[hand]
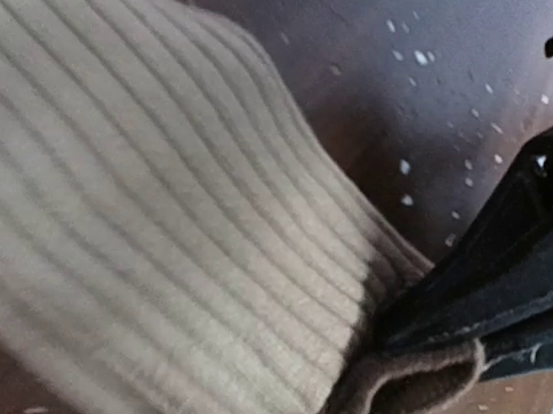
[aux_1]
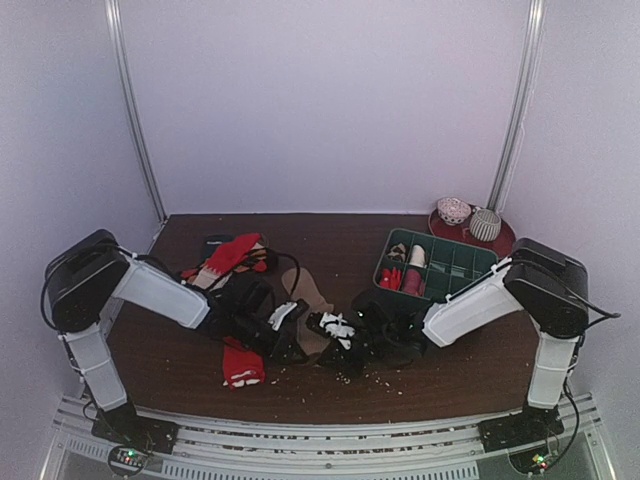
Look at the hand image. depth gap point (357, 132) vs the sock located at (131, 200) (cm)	3.7
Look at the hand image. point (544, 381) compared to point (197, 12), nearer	point (197, 12)
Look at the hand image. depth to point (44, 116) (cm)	7.6
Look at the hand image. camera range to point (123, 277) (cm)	8.2
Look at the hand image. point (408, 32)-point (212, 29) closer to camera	point (212, 29)
